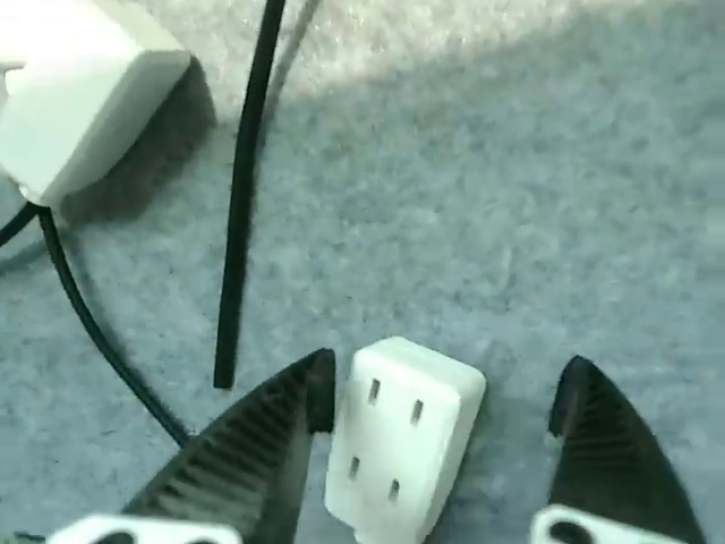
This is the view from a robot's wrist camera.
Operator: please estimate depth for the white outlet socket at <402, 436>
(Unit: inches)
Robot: 5.1in
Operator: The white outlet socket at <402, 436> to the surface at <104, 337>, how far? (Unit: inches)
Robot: 4.0in
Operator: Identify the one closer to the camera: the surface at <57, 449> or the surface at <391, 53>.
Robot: the surface at <391, 53>
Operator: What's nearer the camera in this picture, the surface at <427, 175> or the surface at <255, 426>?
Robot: the surface at <255, 426>
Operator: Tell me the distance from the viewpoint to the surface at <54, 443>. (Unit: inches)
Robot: 7.0in
